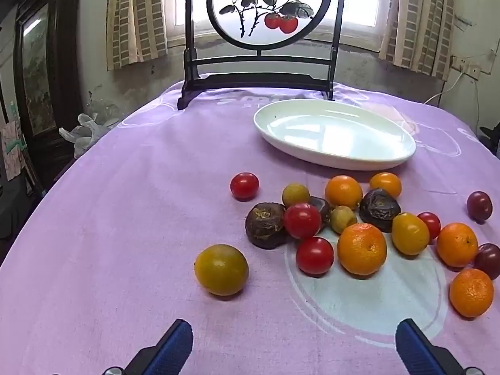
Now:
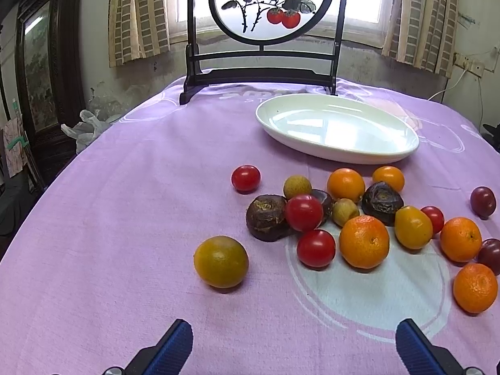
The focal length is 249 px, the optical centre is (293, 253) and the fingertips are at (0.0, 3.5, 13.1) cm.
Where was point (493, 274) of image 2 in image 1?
[489, 279]
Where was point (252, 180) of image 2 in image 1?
[251, 187]
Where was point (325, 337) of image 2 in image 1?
[323, 343]
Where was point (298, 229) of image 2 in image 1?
[297, 237]
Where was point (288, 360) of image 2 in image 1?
[287, 365]
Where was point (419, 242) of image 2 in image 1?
[416, 248]
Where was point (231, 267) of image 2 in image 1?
[231, 275]
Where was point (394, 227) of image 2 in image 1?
[391, 234]
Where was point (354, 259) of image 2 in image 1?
[352, 266]
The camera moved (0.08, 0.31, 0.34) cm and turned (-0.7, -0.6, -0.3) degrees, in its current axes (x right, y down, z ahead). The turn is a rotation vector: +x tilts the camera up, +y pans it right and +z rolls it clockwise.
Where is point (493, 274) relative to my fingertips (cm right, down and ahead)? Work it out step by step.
Same point in image 1: (489, 279)
Lens distortion: too large to triangulate
Depth ≈ 16.9 cm
Right of the camera ≈ 17.8 cm
Down from the camera ≈ 1.9 cm
From the fingertips = (right, down, depth) - fingertips = (17.8, 1.9, 16.9) - (0.0, 3.5, 13.1) = (17.8, -1.6, 3.8) cm
Between the fingers? no
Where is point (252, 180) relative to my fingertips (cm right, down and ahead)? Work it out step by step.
Same point in image 1: (251, 187)
Lens distortion: small
Without the rotation = (251, 187) rotated by (0.7, 0.6, 0.3) degrees = (254, 184)
Parallax in y = 184 - 180 = 4 px, too small to triangulate
Depth ≈ 24.8 cm
Right of the camera ≈ -4.2 cm
Down from the camera ≈ -7.6 cm
From the fingertips = (right, down, depth) - fingertips = (-4.2, -7.6, 24.8) - (0.0, 3.5, 13.1) = (-4.2, -11.1, 11.7) cm
Between the fingers? no
